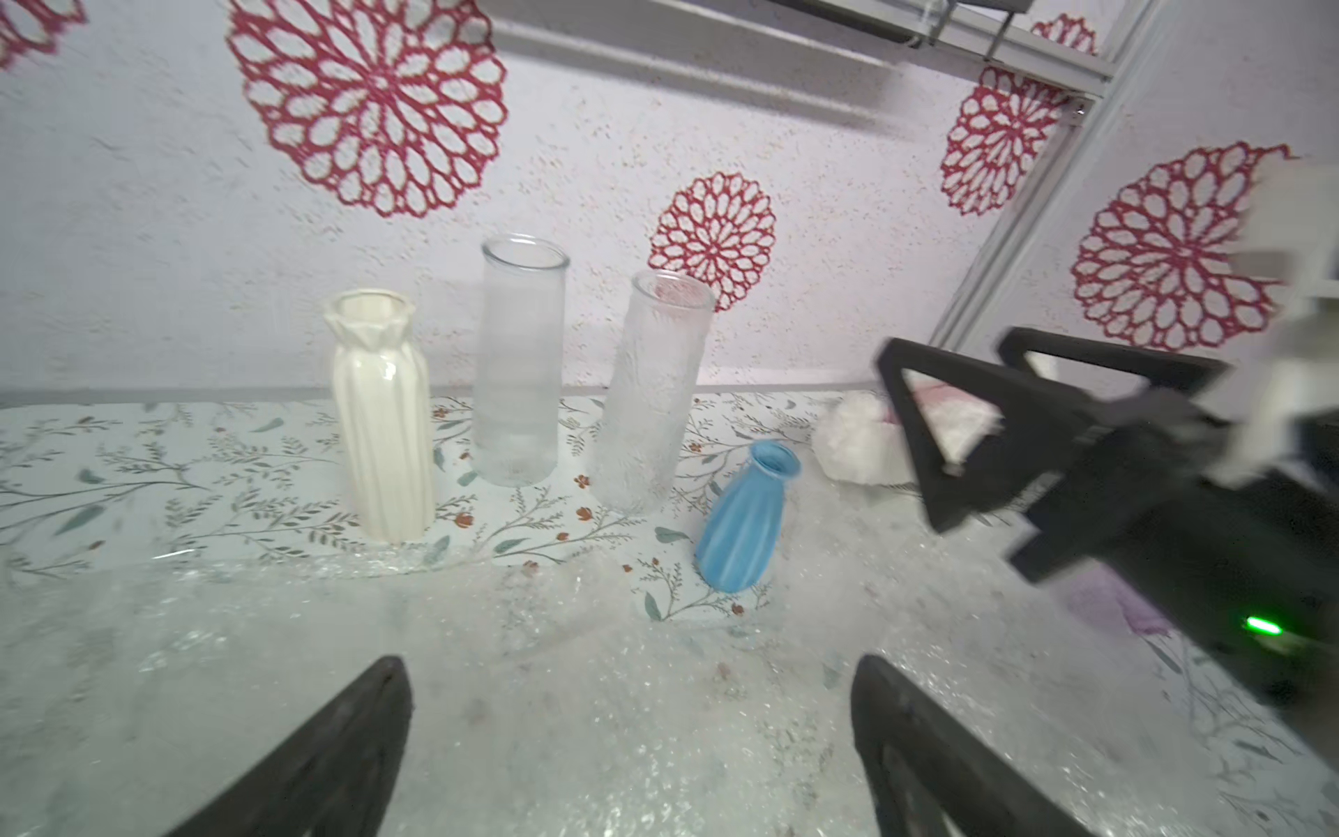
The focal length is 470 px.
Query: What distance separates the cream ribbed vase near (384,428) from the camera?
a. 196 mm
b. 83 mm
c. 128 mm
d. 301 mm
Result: d
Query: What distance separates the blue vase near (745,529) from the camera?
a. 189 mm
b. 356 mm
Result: b
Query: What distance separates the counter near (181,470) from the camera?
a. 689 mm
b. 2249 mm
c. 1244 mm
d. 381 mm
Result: d
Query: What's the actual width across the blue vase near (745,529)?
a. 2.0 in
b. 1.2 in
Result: a
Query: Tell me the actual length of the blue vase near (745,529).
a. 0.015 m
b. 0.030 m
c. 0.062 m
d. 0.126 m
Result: d
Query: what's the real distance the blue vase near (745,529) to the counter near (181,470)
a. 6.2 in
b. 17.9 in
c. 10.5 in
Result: b
